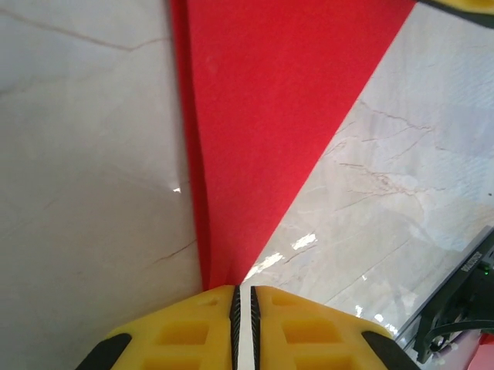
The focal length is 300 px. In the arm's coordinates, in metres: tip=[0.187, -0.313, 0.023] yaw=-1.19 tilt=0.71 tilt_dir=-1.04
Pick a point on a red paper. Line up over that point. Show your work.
Red paper: pixel (273, 72)
Going straight down, the gripper lands at: (231, 289)
Gap right in the image ≈ 0.013 m
Gap up in the image ≈ 0.066 m
Image right, in the arm's axes = (cos(yaw), sin(yaw)) = (cos(-1.19), sin(-1.19)) = (0.372, -0.928)
Image up, in the arm's axes = (-sin(yaw), cos(yaw)) = (0.928, 0.372)
Move = gap right · image right + gap up · image up = 0.013 · (0.372, -0.928) + 0.066 · (0.928, 0.372) = (0.066, 0.012) m
Target = tip + move = (0.187, -0.313) + (0.066, 0.012) = (0.253, -0.301) m
Distance to move = √(0.066² + 0.012²) = 0.067 m
Lined up before moving (within 0.02 m)? 0.067 ≥ 0.02, so no
